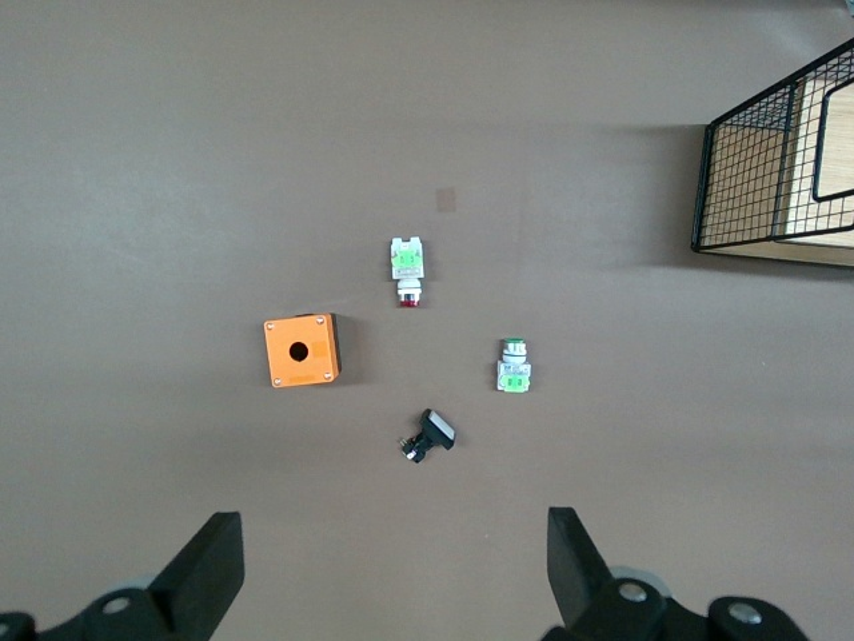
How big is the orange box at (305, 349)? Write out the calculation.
True size ≈ 7.8 cm
Edge pixels: (268, 353), (337, 346)
Size in pixels = √((337 - 268)² + (353 - 346)²) = 69 px
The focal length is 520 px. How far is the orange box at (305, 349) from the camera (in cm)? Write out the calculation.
Depth = focal length × true size / size in pixels = 520 × 7.8 / 69 = 58.8 cm
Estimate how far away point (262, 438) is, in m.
0.659
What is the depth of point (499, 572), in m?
0.677
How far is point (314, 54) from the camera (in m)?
0.621
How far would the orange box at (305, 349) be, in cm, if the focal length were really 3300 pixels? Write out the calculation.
Depth = focal length × true size / size in pixels = 3300 × 7.8 / 69 = 373.0 cm
